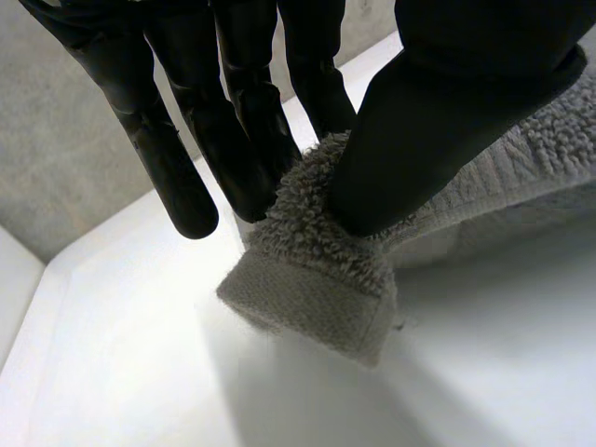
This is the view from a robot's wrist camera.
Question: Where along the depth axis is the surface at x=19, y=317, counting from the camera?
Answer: 56.7 cm

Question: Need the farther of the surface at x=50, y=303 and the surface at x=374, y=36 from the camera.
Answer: the surface at x=374, y=36

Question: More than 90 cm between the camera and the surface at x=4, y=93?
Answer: no

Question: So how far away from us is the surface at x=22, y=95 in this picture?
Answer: 54.9 cm

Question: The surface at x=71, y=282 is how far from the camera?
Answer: 54.5 cm

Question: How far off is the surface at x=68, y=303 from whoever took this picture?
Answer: 49.7 cm

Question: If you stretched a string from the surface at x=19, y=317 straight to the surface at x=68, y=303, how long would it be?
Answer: 14.4 cm

